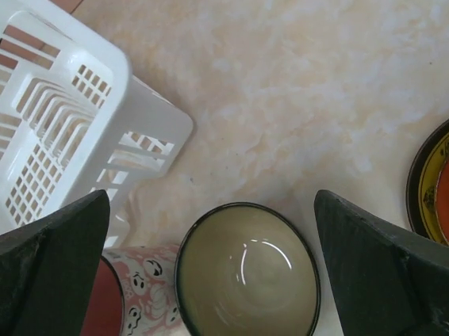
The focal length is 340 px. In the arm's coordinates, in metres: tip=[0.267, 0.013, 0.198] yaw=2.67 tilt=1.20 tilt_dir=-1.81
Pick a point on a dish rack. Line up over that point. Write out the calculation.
Dish rack: pixel (41, 127)
Where the gripper would land: (321, 219)
Gap right in the image: about -0.340 m
Gap up in the image: about 0.124 m
Image right, in the arm's axes = (cos(yaw), sin(yaw)) = (cos(2.67), sin(2.67)) = (-0.891, 0.454)
Image up, in the arm's axes = (-sin(yaw), cos(yaw)) = (-0.454, -0.891)
Move = gap right * image right + gap up * image up = -0.340 * (-0.891, 0.454) + 0.124 * (-0.454, -0.891) = (0.247, -0.265) m
New position = tip + move = (0.267, 0.013) + (0.247, -0.265) = (0.514, -0.252) m
Distance to move = sqrt(0.247^2 + (-0.265)^2) = 0.362 m
Lined up before the move (within 0.02 m)? 0.362 >= 0.02, so no
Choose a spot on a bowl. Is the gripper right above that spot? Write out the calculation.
Bowl: pixel (247, 273)
Where the gripper would land: (321, 219)
Gap right in the image: about -0.071 m
Gap up in the image: about -0.048 m
Image right, in the arm's axes = (cos(yaw), sin(yaw)) = (cos(2.67), sin(2.67)) = (-0.891, 0.454)
Image up, in the arm's axes = (-sin(yaw), cos(yaw)) = (-0.454, -0.891)
Move = gap right * image right + gap up * image up = -0.071 * (-0.891, 0.454) + (-0.048) * (-0.454, -0.891) = (0.085, 0.011) m
New position = tip + move = (0.267, 0.013) + (0.085, 0.011) = (0.352, 0.024) m
Distance to move = sqrt(0.085^2 + 0.011^2) = 0.086 m
Lined up (within 0.02 m)? 0.086 >= 0.02, so no
